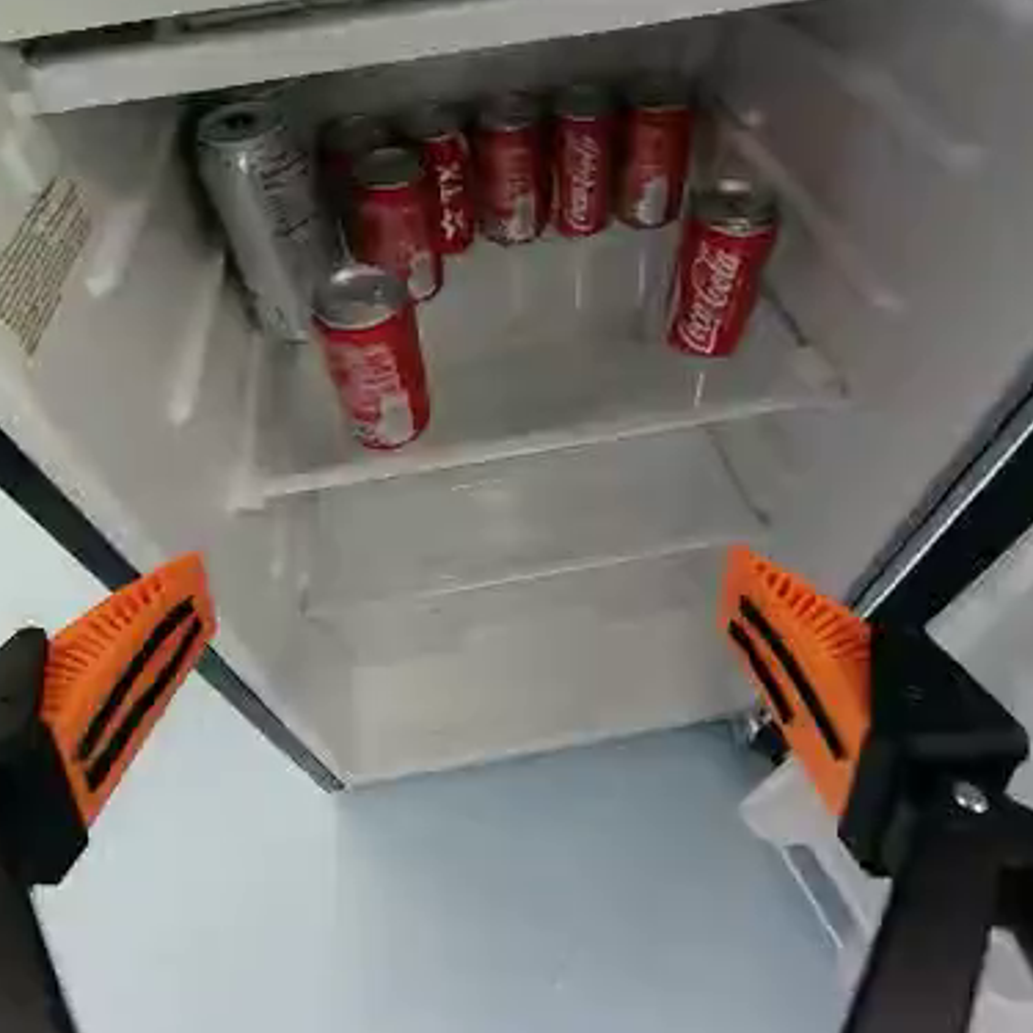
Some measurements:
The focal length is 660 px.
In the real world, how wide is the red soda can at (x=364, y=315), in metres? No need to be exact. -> roughly 0.05 metres
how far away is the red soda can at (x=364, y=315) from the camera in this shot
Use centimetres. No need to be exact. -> 36 centimetres.
